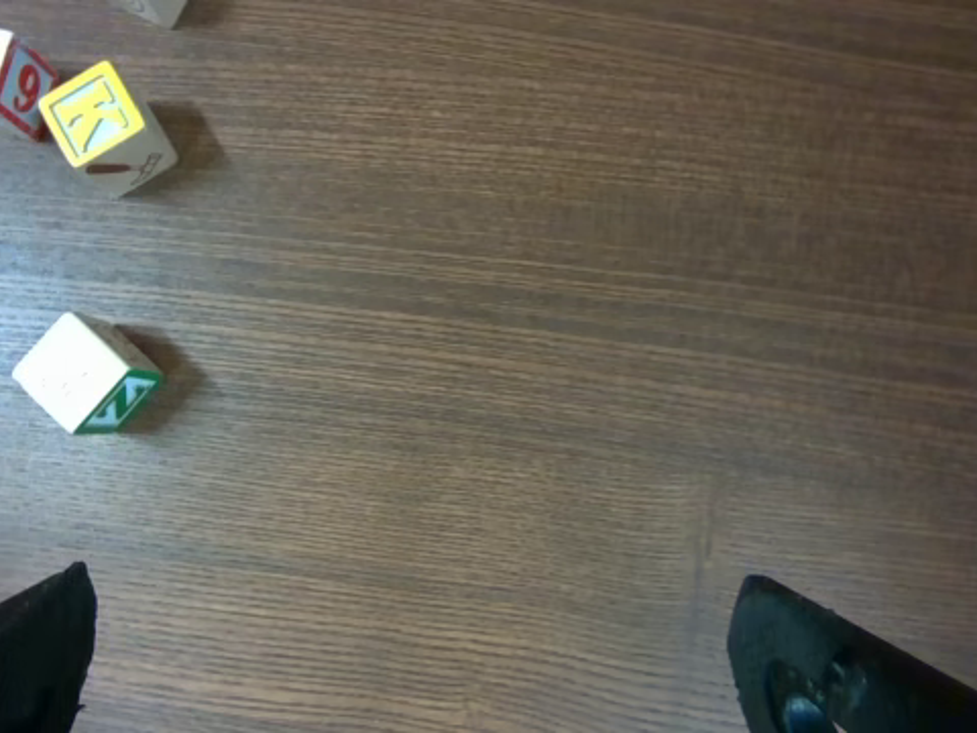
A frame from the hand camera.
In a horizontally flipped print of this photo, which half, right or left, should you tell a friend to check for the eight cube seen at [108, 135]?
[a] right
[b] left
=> [a]
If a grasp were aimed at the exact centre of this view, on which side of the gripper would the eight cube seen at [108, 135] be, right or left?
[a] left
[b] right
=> [a]
